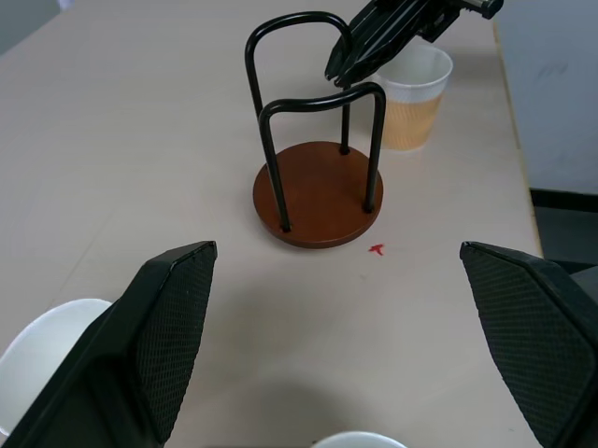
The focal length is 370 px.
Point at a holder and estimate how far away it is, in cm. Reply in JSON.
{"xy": [341, 215], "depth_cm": 28.4}
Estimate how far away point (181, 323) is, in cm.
7.6
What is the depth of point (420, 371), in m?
0.251
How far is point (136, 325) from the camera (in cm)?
6.1
